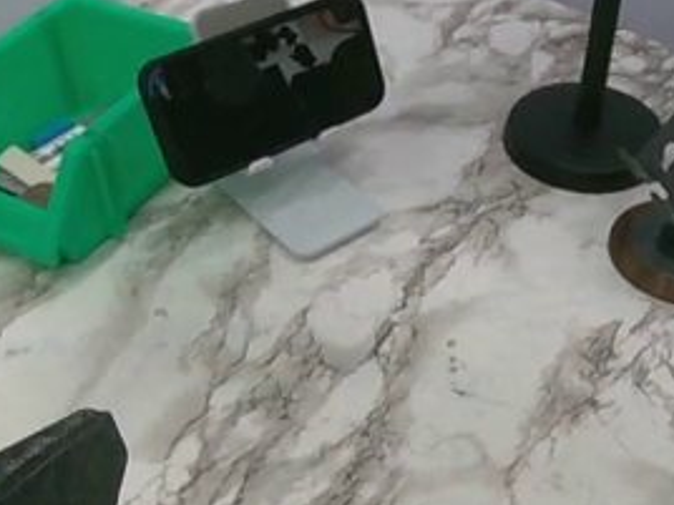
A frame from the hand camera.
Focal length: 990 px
Prompt: Which horizontal direction in the frame leads the green bin located at (x=66, y=64) to the black phone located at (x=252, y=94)?
Response: Right.

Prompt: Based on the image, is the black phone more than 0.03 metres across? Answer yes or no.
Response: Yes.

